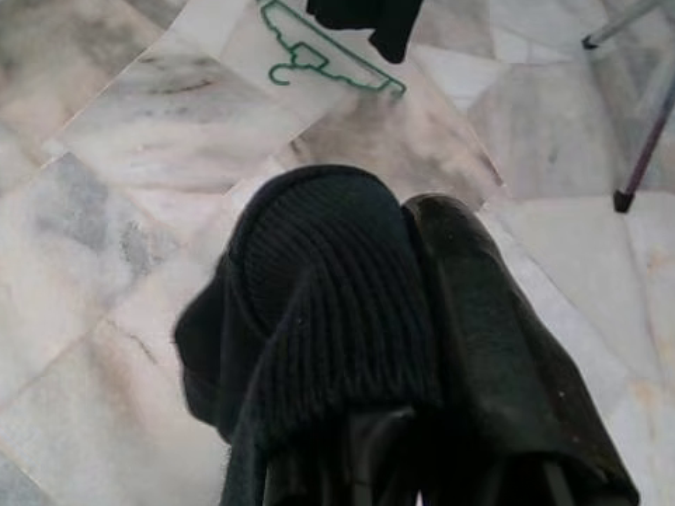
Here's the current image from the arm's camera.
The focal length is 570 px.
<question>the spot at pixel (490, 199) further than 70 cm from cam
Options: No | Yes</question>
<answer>Yes</answer>
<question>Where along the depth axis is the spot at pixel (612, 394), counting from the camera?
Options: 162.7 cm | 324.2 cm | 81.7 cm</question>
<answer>81.7 cm</answer>
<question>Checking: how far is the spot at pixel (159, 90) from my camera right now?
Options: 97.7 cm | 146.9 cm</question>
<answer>97.7 cm</answer>
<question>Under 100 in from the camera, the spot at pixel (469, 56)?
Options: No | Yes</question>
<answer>Yes</answer>
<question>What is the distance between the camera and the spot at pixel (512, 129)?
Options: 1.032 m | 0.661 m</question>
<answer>1.032 m</answer>
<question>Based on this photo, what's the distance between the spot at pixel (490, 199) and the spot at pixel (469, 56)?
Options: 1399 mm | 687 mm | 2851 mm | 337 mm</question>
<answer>337 mm</answer>
